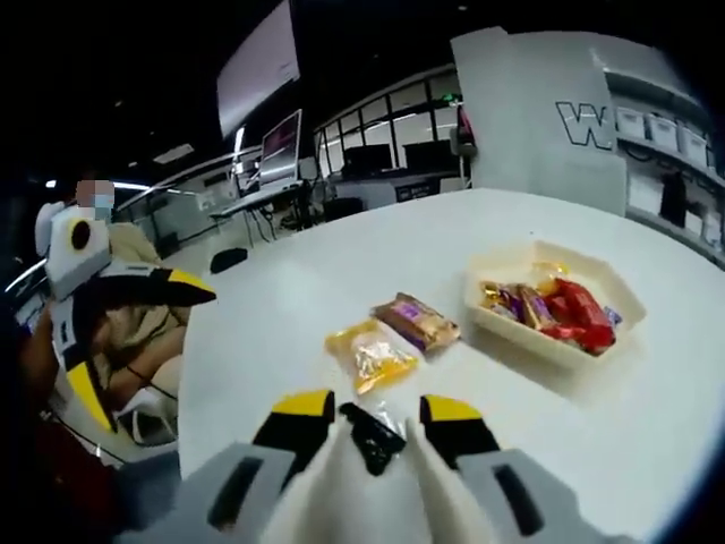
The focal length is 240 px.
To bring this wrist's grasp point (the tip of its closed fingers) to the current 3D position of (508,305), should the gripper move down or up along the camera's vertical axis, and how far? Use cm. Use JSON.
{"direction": "up", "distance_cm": 3.4}

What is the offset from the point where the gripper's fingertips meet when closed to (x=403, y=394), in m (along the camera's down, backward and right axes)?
(0.023, -0.025, 0.010)

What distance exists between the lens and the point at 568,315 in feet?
0.52

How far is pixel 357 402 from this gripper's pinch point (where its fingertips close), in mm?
44

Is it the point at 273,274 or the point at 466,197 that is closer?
the point at 273,274

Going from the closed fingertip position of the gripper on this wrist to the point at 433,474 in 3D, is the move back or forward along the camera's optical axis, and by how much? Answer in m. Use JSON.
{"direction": "back", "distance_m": 0.030}

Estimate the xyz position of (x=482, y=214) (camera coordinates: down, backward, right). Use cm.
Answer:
(-17.6, -54.7, 27.8)

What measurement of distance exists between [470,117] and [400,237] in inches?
95.83

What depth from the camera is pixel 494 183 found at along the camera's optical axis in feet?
6.91

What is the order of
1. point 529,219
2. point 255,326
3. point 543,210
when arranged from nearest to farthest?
point 255,326 < point 529,219 < point 543,210

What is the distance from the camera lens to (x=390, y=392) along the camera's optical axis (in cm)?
15.6

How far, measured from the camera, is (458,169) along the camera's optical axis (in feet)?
7.70

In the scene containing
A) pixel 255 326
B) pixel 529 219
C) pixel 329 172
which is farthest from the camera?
pixel 329 172

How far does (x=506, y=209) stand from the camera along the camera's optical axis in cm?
59.4

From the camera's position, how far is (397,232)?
18.86 inches

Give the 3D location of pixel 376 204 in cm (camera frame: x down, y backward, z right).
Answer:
(-79.8, -231.3, 2.9)

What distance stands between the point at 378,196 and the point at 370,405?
2.29 meters

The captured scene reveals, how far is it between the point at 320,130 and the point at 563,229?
19.320 feet

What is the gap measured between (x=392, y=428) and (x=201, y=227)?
641.1 centimetres

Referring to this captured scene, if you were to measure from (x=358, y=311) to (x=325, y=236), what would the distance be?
32.8 centimetres

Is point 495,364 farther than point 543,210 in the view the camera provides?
No

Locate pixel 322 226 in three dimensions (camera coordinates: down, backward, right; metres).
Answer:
(-0.159, -0.637, -0.144)

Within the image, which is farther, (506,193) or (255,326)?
(506,193)

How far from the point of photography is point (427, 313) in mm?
203

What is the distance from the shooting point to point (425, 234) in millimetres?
454

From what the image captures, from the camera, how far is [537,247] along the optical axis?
0.27 metres

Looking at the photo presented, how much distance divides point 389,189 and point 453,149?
35.99 inches
